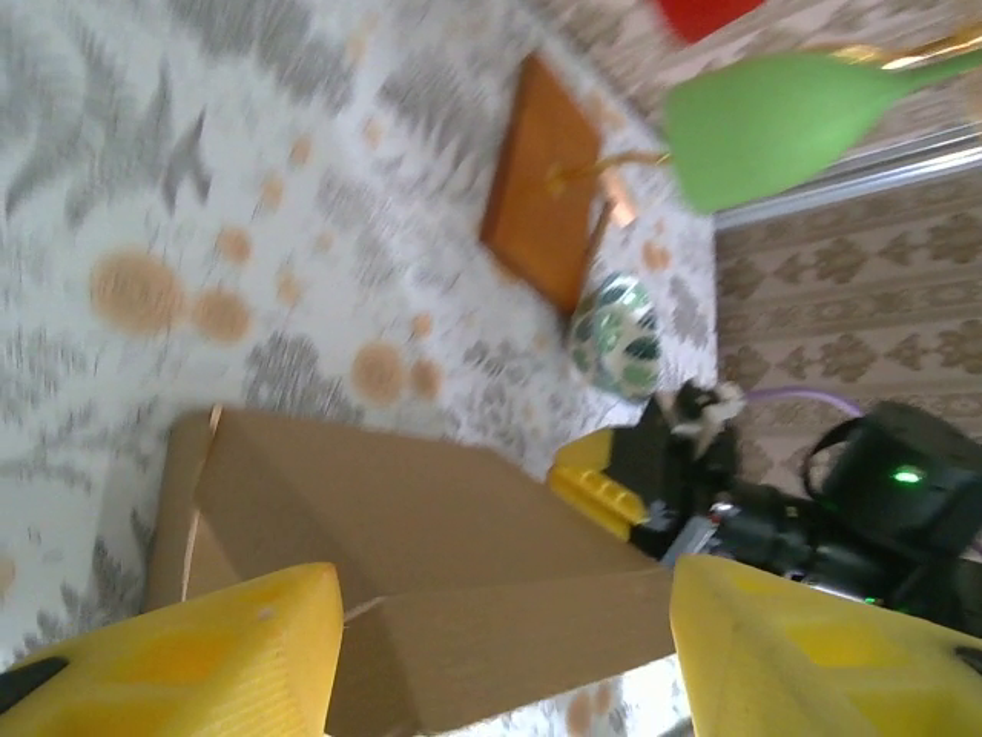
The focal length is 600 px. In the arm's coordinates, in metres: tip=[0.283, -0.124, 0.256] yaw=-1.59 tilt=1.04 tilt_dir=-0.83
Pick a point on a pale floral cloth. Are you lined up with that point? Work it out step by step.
Pale floral cloth: at (247, 183)
Spot straight below the gripper: (50, 527)
Offset right in the image ≈ 0.072 m
Offset up in the image ≈ 0.180 m
Image right, in the arm's axes = (cos(yaw), sin(yaw)) = (cos(-1.59), sin(-1.59)) = (-0.019, -1.000)
Image up, in the arm's axes = (-sin(yaw), cos(yaw)) = (1.000, -0.019)
Move = offset right × image right + offset up × image up = 0.072 × (-0.019, -1.000) + 0.180 × (1.000, -0.019) = (0.179, -0.075) m
Goal = tip + move = (0.283, -0.124) + (0.179, -0.075) = (0.462, -0.199) m
Distance to move = √(0.179² + (-0.075)²) = 0.194 m
Lined up (within 0.02 m)? 0.194 ≥ 0.02, so no
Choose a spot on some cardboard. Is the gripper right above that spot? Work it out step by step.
Cardboard: at (493, 602)
Spot straight below the gripper: (50, 527)
Offset right in the image ≈ 0.088 m
Offset up in the image ≈ -0.024 m
Image right, in the arm's axes = (cos(yaw), sin(yaw)) = (cos(-1.59), sin(-1.59)) = (-0.019, -1.000)
Image up, in the arm's axes = (-sin(yaw), cos(yaw)) = (1.000, -0.019)
Move = offset right × image right + offset up × image up = 0.088 × (-0.019, -1.000) + (-0.024) × (1.000, -0.019) = (-0.026, -0.088) m
Goal = tip + move = (0.283, -0.124) + (-0.026, -0.088) = (0.257, -0.212) m
Distance to move = √((-0.026)² + (-0.088)²) = 0.092 m
Lined up (within 0.02 m)? 0.092 ≥ 0.02, so no
